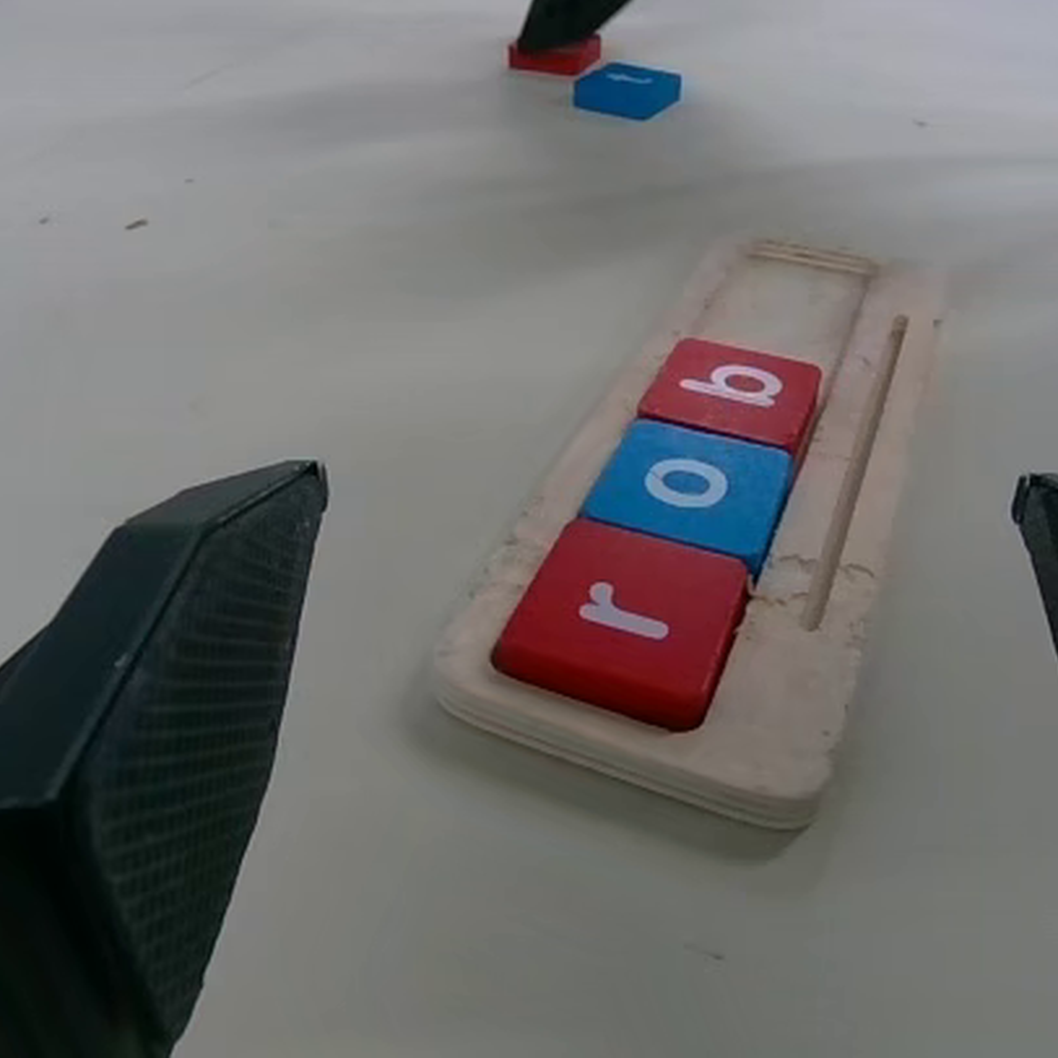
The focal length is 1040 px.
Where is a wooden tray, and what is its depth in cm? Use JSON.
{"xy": [851, 315], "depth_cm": 23.7}
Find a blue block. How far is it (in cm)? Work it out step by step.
Pixel: (695, 487)
Edge pixels: (613, 460), (778, 516)
Apparent size = √((778 - 613)² + (516 - 460)²) = 174 px
Actual size ≈ 3.0 cm
Depth = focal length × actual size / apparent size = 1040 × 3.0 / 174 = 17.9 cm
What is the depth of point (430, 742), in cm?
14.5
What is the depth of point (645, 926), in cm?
12.3
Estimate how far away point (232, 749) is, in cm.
7.6
